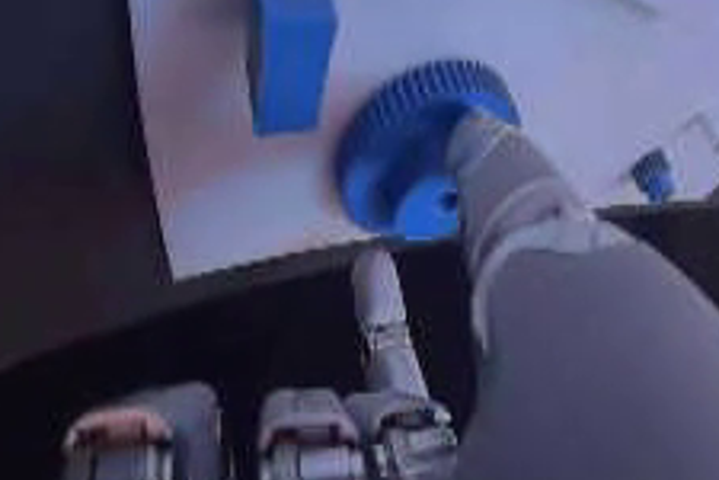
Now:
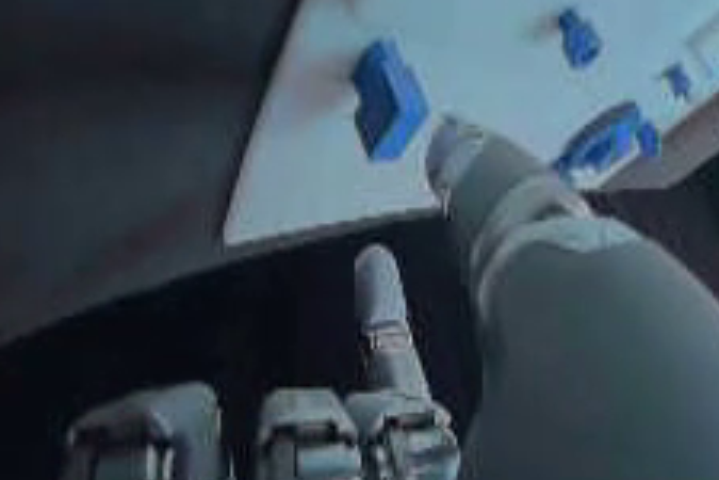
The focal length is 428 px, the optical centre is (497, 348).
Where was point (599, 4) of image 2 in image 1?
out of view
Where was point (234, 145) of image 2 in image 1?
[127, 142]
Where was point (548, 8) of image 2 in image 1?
out of view
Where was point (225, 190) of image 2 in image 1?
[146, 206]
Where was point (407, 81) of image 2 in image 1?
out of view
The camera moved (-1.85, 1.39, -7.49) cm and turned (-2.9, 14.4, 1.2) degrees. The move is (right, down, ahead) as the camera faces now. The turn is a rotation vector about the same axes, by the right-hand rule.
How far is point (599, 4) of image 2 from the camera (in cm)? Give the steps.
Match in image 1: out of view, so can't triangulate
Depth by eye ≈ 13.7 cm
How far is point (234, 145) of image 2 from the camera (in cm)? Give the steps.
Match in image 1: (127, 142)
Lens distortion: too large to triangulate
Depth by eye ≈ 12.5 cm
